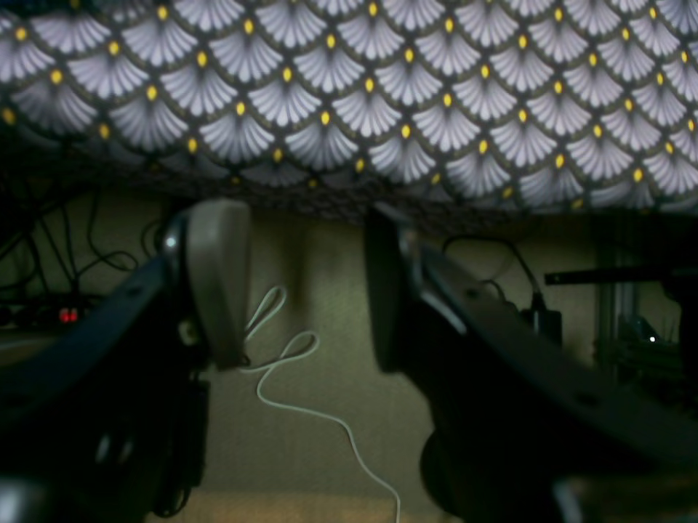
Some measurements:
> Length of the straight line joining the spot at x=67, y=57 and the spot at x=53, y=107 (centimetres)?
2.4 centimetres
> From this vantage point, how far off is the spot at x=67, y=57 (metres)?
0.160 metres
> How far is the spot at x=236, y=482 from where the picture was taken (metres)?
0.856 metres
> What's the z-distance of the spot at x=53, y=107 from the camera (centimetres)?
15.6 centimetres
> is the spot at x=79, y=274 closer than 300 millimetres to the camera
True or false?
false
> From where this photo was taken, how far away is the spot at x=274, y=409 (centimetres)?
88.8 centimetres
